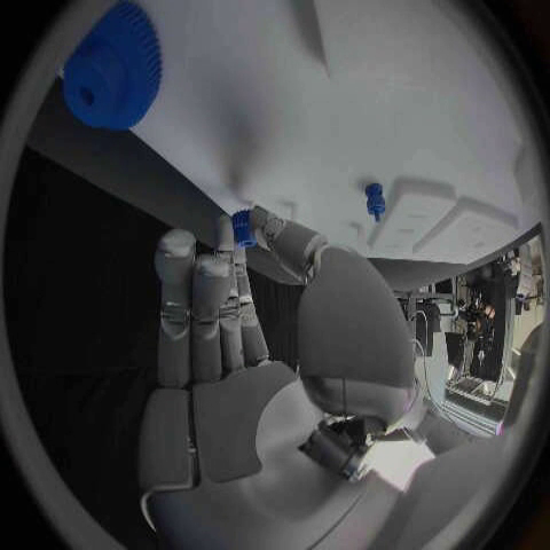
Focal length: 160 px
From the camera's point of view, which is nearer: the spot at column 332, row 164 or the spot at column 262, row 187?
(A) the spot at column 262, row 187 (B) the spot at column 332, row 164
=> B
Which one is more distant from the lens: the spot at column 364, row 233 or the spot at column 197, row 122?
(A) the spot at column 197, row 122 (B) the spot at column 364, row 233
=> B
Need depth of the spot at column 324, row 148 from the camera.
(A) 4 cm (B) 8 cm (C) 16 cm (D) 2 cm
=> B
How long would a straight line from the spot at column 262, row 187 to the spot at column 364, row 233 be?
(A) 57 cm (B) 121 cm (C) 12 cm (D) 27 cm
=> C
